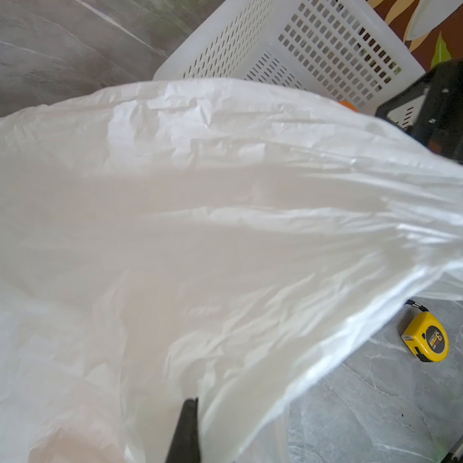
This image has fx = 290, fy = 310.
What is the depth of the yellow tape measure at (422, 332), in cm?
42.0
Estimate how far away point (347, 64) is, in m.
0.42
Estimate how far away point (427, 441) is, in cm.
39.3
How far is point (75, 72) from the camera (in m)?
0.34
